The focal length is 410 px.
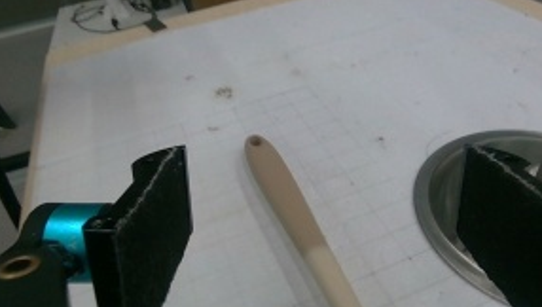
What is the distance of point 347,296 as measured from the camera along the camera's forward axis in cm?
20.4

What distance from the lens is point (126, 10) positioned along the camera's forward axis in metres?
2.113

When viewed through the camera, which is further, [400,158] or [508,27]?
[508,27]

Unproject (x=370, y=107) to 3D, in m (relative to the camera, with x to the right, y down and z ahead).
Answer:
(0.081, -0.038, 0.334)

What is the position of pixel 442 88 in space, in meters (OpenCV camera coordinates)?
(0.143, -0.054, 0.339)

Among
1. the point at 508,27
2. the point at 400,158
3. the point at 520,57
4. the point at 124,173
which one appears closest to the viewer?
the point at 400,158

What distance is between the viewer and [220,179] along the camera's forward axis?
292 millimetres

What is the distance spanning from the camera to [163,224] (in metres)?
0.086

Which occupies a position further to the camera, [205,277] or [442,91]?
[442,91]

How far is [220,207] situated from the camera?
26.9cm

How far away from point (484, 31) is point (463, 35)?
0.022m

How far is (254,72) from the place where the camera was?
0.405 meters

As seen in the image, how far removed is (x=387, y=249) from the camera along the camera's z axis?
22.6 centimetres

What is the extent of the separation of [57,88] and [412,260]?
0.395 metres

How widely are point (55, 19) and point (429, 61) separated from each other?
267.1 cm

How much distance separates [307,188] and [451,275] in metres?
0.102

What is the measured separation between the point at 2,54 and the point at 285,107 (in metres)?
2.419

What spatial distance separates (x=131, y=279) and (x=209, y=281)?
16.4cm

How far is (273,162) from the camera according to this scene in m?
0.277

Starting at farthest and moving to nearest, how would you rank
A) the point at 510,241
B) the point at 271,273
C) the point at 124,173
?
the point at 124,173 → the point at 271,273 → the point at 510,241

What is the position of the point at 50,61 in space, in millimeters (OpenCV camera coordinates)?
(-283, -118, 532)

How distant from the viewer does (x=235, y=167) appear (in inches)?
11.77

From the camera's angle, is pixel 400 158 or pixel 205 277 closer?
pixel 205 277
